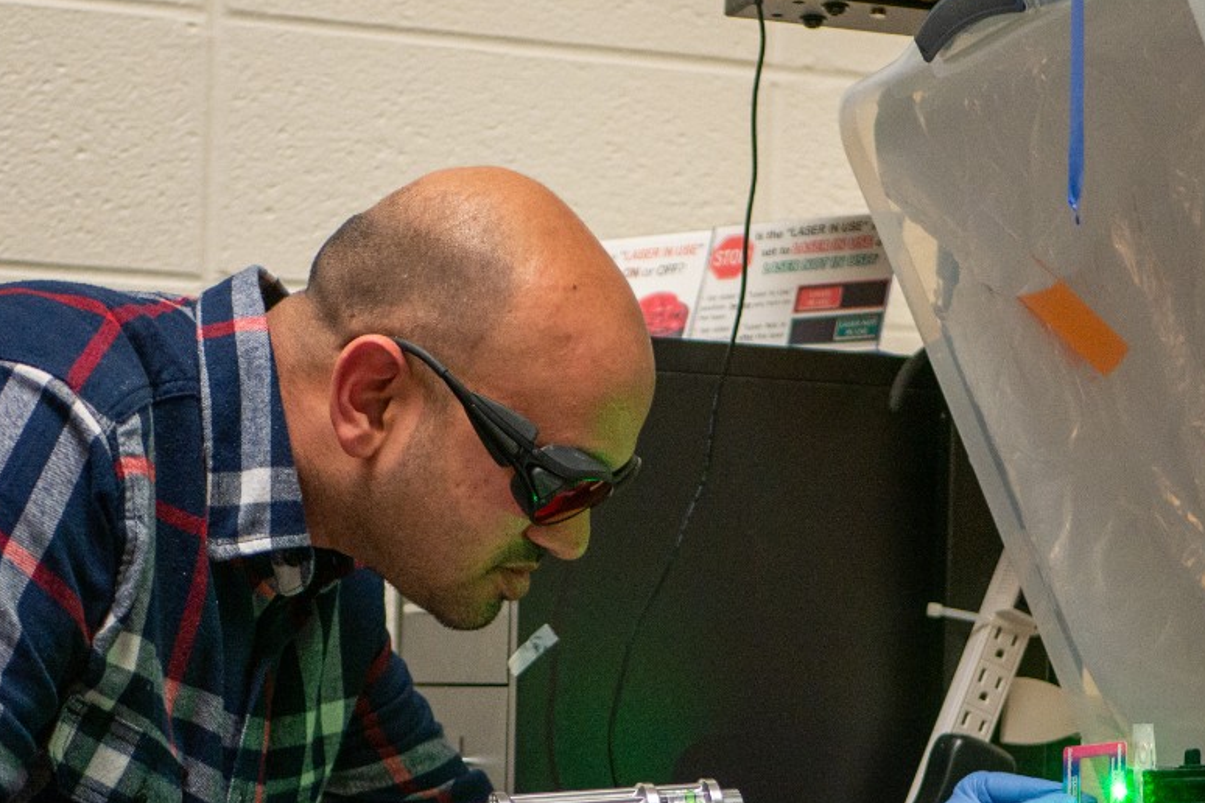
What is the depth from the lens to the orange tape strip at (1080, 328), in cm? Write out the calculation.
Opposite edges: (1039, 289), (1117, 367)
True size across the line of sight ≈ 7.8 cm
Size in the image = sqrt((1117 - 1039)^2 + (367 - 289)^2) = 110 px
Focal length ≈ 1770 px
Distance from the camera = focal length * true size / size in the image = 1770 * 7.8 / 110 = 125.5 cm
